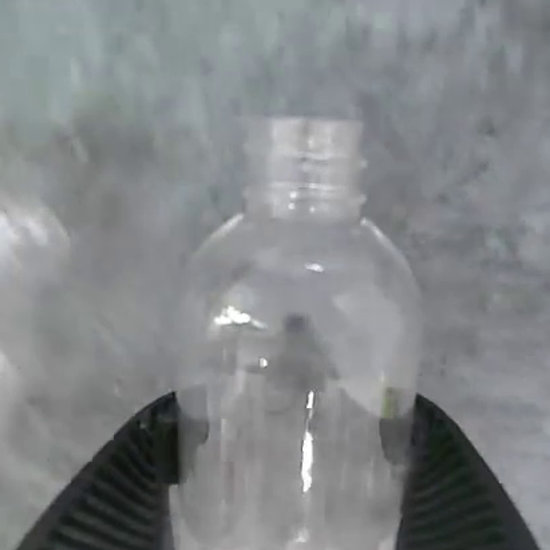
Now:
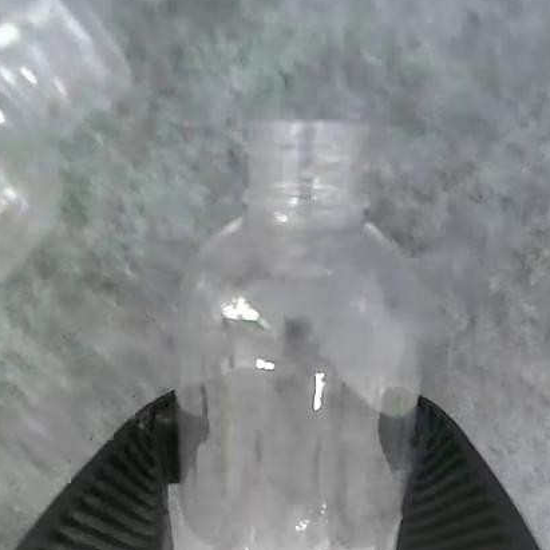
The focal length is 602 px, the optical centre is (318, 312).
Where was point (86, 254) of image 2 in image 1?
[100, 407]
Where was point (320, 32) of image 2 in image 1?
[238, 163]
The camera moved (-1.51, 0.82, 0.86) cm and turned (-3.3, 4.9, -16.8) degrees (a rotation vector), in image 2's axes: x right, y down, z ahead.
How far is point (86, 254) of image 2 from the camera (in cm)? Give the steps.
Same point in image 1: (100, 407)
Lens distortion: small
Corrected for the turn = (100, 407) rotated by (3.3, -4.9, 16.8) degrees = (28, 298)
Parallax in x = 28 − 86 = -58 px
Pixels from centre = 28 − 318 = -290 px
Depth = (focal length × move right − pixels from centre × move ahead) ÷ parallax = (602 × (-1.51) − (-290) × 0.86) ÷ (-58) = (-909.02 − (-249.4)) ÷ (-58) = -659.62 ÷ (-58) = 11.4 cm
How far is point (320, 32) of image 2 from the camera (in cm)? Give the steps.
Same point in image 1: (238, 163)
Lens distortion: small
Corrected for the turn = (238, 163) rotated by (3.3, -4.9, 16.8) degrees = (237, 99)
Parallax in x = 237 − 320 = -83 px
Pixels from centre = 237 − 318 = -81 px
Depth = (focal length × move right − pixels from centre × move ahead) ÷ parallax = (602 × (-1.51) − (-81) × 0.86) ÷ (-83) = (-909.02 − (-69.66)) ÷ (-83) = -839.36 ÷ (-83) = 10.1 cm
